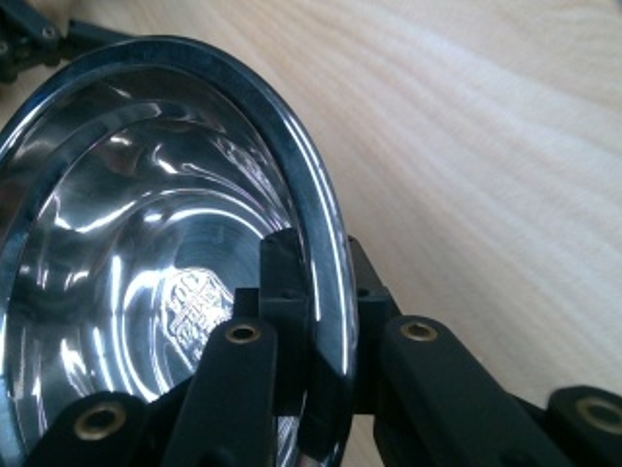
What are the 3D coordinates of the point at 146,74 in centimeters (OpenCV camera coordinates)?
(-4.1, -4.0, 10.2)

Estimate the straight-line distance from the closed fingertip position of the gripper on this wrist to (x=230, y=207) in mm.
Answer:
40

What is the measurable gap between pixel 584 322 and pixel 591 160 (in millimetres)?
60

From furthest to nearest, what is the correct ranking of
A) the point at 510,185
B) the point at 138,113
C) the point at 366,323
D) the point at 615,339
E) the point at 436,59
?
the point at 436,59
the point at 510,185
the point at 615,339
the point at 138,113
the point at 366,323

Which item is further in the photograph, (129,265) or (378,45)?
(378,45)

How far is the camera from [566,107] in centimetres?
17.3

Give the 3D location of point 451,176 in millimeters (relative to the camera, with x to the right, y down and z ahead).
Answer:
(56, -23, 175)

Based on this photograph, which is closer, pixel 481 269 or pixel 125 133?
pixel 125 133

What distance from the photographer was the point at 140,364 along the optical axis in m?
0.152

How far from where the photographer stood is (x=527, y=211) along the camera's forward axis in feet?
0.545

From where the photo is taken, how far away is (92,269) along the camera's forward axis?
15.7 cm

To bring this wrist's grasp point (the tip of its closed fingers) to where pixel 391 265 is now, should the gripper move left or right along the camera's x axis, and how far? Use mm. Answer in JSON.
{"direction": "right", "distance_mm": 33}

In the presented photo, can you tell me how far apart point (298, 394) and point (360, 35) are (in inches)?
7.02

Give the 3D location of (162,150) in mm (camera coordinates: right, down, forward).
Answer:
(-50, -28, 138)

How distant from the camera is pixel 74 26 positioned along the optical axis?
0.190 m

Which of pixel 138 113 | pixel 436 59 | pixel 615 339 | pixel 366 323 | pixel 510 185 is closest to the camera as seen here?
pixel 366 323

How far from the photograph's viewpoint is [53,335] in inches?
5.94

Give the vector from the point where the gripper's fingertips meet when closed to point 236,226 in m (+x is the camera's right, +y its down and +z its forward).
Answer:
(-0.023, -0.009, 0.027)

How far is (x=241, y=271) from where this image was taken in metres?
0.138

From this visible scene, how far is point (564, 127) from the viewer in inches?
6.75

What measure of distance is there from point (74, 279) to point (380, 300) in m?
0.129

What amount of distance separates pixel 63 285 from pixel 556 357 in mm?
180

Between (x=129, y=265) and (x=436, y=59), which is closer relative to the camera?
(x=129, y=265)

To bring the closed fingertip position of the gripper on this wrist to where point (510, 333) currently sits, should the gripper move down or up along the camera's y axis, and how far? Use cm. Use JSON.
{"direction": "down", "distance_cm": 2.9}

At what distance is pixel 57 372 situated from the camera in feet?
0.483

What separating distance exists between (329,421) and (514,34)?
0.183 m
